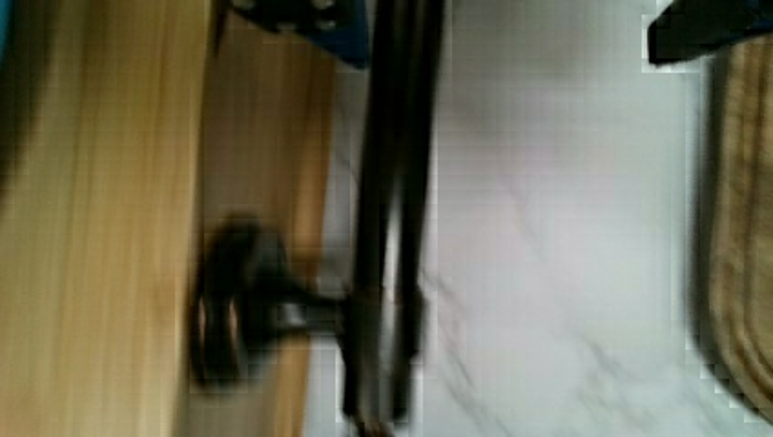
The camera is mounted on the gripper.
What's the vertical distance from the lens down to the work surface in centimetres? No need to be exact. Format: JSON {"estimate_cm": 25}
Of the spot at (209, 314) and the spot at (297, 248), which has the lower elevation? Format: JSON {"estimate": "spot at (297, 248)"}
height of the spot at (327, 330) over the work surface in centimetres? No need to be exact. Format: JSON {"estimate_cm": 9}
